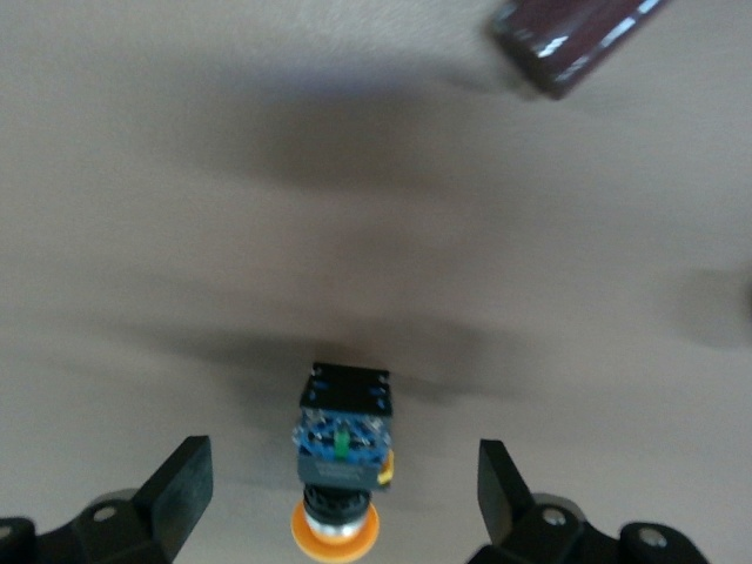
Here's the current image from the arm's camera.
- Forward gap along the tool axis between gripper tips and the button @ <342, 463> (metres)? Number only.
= 0.010
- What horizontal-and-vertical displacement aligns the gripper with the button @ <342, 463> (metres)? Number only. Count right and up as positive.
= [-0.003, -0.011]
